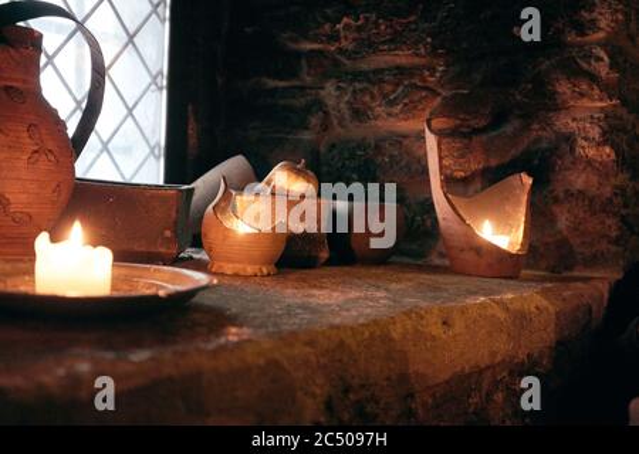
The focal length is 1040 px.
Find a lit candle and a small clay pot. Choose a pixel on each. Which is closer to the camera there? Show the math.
Lit candle: at (71, 267), depth ≈ 92.8 cm
Small clay pot: at (237, 240), depth ≈ 122.5 cm
Comparison: 92.8 < 122.5
Answer: lit candle
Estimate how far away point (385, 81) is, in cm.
155.7
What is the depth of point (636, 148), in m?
1.407
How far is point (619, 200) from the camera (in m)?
1.392
